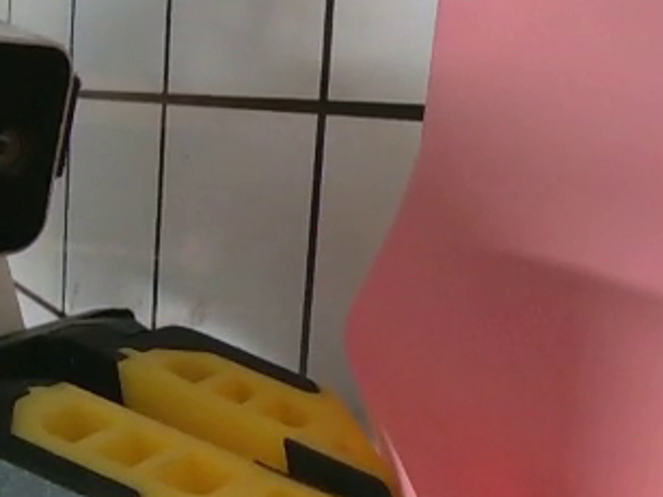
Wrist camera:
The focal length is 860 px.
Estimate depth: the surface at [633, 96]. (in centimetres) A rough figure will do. 15 cm, roughly.
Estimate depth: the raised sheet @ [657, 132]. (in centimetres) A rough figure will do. 14 cm, roughly.
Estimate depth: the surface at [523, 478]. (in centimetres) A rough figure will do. 17 cm, roughly.
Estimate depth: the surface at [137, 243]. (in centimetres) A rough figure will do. 33 cm, roughly.
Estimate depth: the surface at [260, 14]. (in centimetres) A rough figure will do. 25 cm, roughly.
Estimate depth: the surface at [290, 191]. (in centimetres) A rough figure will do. 24 cm, roughly.
